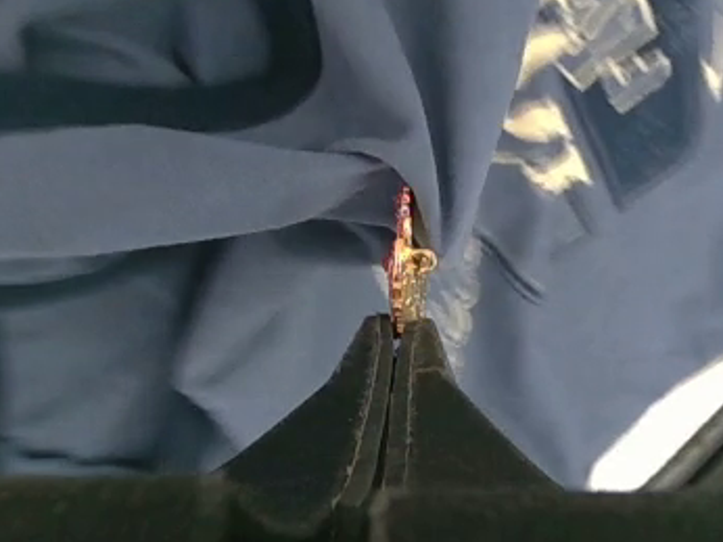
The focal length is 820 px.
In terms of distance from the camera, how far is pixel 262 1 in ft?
0.674

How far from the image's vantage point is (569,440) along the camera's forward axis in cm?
33.1

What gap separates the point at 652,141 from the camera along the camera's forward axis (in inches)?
11.40

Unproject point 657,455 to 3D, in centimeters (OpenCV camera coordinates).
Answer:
(13.8, 8.6, 37.5)

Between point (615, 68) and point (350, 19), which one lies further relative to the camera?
point (615, 68)

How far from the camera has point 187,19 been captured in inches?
8.19

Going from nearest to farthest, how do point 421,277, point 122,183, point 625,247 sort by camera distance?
point 421,277 → point 122,183 → point 625,247

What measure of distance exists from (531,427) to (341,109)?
18.4cm

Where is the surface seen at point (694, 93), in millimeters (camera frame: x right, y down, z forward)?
(122, -65, 287)

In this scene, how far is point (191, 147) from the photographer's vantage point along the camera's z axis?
0.181 metres

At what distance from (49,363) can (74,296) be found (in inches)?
0.88

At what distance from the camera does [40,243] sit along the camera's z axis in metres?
0.176

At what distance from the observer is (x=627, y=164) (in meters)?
0.289

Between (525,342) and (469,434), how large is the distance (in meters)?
0.217

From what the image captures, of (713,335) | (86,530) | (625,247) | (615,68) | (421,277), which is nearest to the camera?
(86,530)

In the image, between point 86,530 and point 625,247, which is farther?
point 625,247

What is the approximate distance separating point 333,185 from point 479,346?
14.5 centimetres

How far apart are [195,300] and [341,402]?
14.8cm

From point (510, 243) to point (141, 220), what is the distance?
0.146m

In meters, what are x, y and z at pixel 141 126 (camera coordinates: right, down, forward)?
(-0.048, -0.032, 0.184)

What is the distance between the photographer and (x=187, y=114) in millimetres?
202

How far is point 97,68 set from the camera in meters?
0.204
